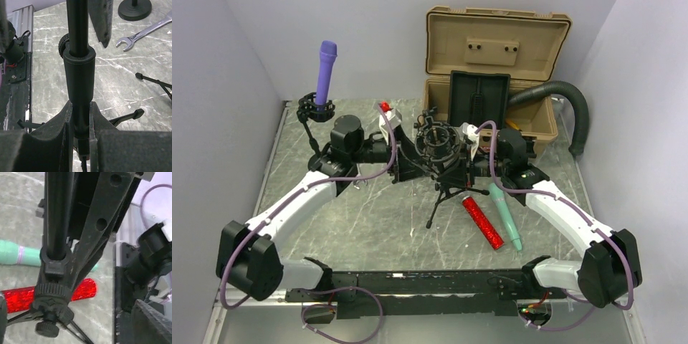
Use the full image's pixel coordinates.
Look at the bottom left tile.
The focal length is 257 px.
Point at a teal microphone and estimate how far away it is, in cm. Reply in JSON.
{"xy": [8, 252], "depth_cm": 46.1}
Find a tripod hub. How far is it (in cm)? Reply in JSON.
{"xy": [49, 301], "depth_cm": 14.9}
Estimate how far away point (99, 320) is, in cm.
50.7
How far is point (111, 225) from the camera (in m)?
0.205
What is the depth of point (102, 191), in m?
0.170
